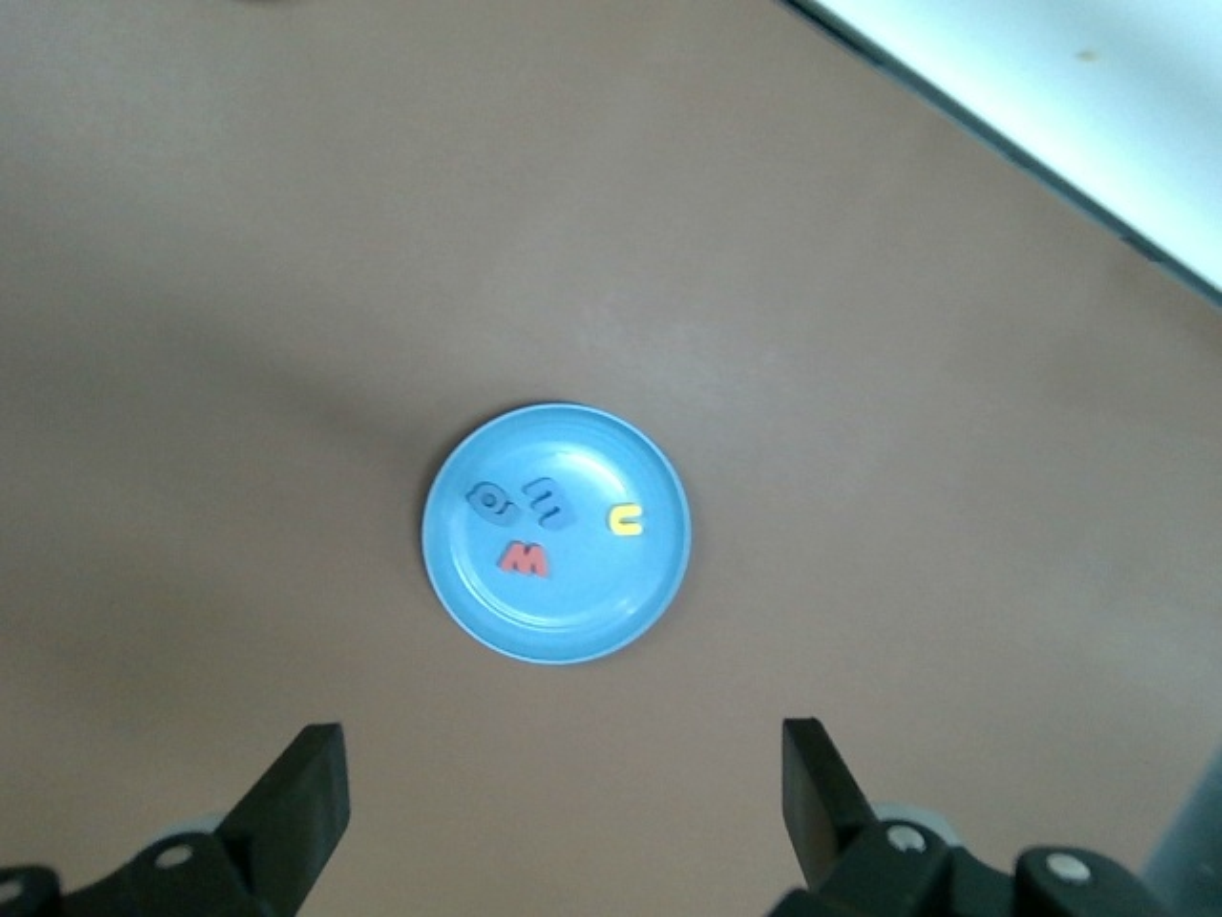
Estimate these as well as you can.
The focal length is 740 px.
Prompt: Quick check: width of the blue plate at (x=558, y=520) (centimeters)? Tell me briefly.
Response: The blue plate at (x=558, y=520) is approximately 19.7 cm in width.

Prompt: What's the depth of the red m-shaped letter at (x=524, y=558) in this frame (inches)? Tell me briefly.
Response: The range from the camera to the red m-shaped letter at (x=524, y=558) is 22.2 in.

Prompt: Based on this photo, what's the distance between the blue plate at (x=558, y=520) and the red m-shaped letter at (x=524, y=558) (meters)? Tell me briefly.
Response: The blue plate at (x=558, y=520) and the red m-shaped letter at (x=524, y=558) are 0.039 m apart.

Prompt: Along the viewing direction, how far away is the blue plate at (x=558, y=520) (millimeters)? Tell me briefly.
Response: The blue plate at (x=558, y=520) sits 562 mm from the camera.

